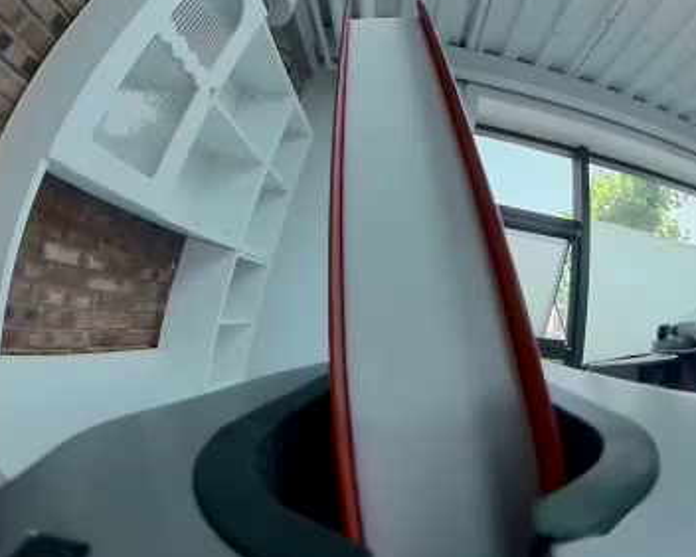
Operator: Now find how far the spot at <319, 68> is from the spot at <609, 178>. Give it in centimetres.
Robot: 246 cm
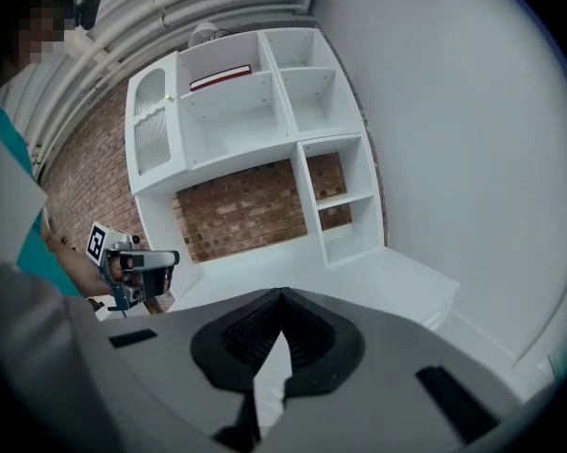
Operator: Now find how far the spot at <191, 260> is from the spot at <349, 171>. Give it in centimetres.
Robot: 100 cm
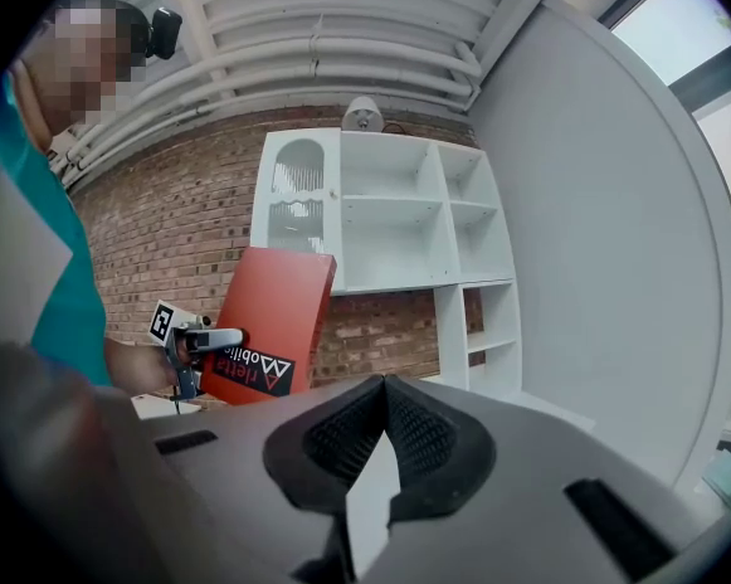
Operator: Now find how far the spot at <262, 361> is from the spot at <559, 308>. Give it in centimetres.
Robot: 119 cm
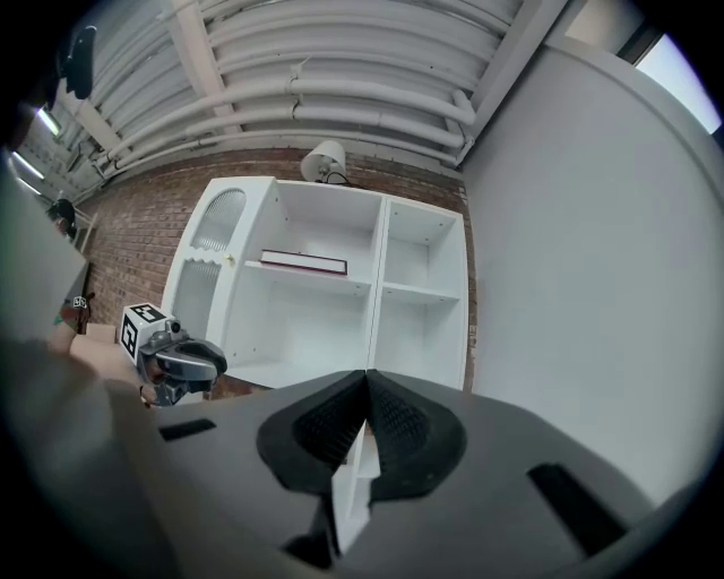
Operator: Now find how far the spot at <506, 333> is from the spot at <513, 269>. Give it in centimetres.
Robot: 28 cm
